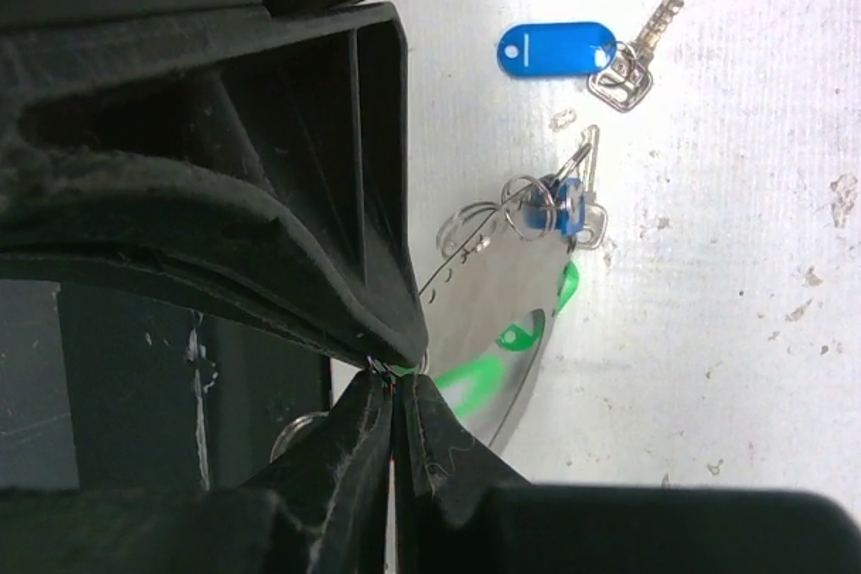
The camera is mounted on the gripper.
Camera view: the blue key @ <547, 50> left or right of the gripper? Right.
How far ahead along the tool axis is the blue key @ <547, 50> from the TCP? 167 millimeters.
